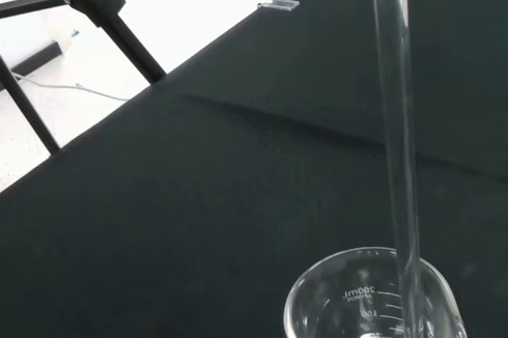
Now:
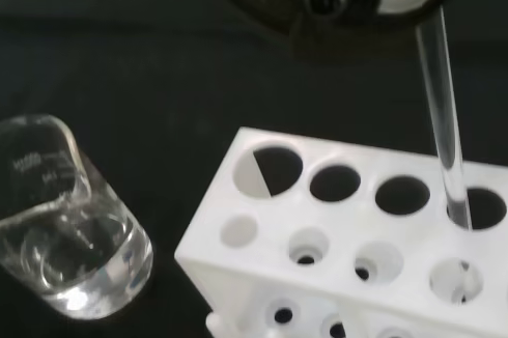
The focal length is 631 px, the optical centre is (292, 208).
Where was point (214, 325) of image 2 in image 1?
out of view
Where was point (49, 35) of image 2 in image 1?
[327, 148]
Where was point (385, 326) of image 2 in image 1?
out of view
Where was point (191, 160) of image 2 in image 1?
[493, 325]
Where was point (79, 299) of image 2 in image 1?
out of view
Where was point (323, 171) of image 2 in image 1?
out of view
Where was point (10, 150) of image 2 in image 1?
[351, 279]
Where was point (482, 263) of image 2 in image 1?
out of view
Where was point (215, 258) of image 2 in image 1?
out of view
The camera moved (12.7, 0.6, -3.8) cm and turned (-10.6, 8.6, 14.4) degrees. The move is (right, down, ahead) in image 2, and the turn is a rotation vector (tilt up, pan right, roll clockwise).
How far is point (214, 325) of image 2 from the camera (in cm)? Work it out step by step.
Same point in image 1: out of view, so can't triangulate
Estimated depth ≈ 25.6 cm
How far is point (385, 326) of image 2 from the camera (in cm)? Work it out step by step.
Same point in image 1: out of view, so can't triangulate
Estimated depth ≈ 30.7 cm
